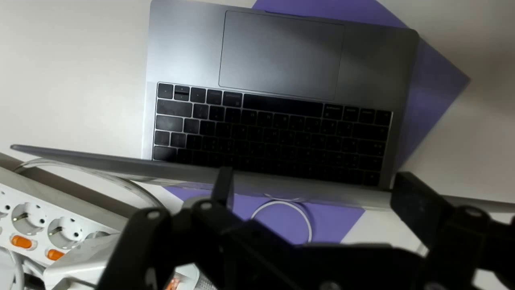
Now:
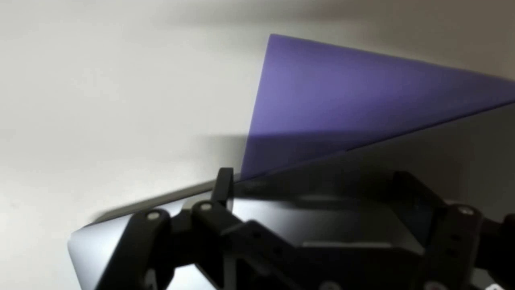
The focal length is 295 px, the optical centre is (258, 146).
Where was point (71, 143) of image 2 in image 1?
out of view
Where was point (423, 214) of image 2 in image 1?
on the gripper
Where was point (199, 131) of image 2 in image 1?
out of view
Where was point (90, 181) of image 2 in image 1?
out of view
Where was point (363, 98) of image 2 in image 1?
out of view
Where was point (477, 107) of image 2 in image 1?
[380, 24]
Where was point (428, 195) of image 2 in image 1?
on the gripper
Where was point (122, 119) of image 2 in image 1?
out of view
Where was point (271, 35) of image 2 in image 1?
out of view
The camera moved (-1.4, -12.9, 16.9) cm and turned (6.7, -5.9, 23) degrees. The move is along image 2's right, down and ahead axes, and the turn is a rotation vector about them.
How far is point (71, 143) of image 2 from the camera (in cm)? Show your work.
In image 1: out of view, so can't triangulate
Depth: about 19.4 cm
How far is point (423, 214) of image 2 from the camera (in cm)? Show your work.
In image 1: it moves with the camera, so can't triangulate
Depth: about 13.0 cm
